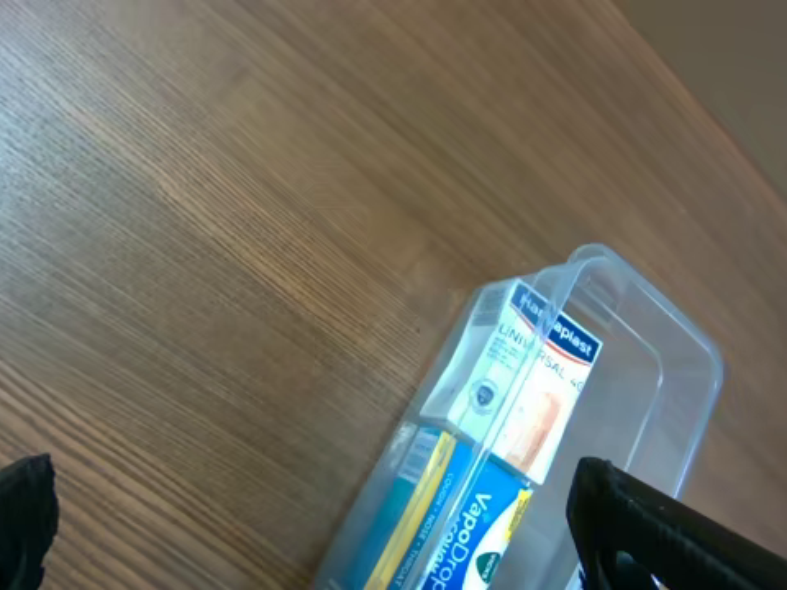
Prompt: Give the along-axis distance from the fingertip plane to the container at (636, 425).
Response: 21.2cm

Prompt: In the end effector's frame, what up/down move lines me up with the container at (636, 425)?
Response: 16.3cm down

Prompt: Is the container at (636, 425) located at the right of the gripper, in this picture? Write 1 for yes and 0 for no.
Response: 1

